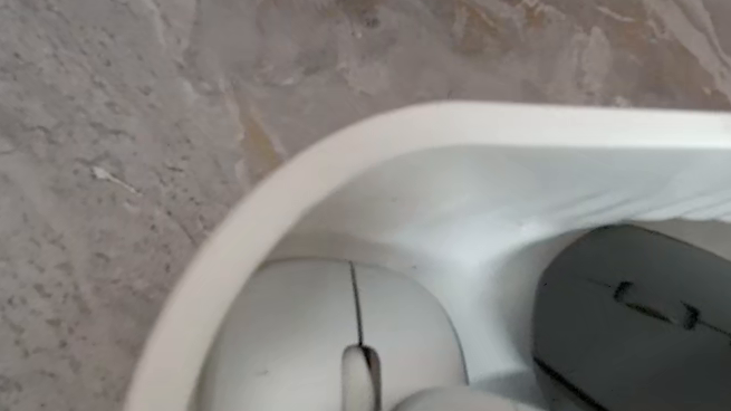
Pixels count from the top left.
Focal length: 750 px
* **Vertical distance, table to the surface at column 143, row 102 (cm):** 0.0
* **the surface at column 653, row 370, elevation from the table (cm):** 4.3
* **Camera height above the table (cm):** 15.0
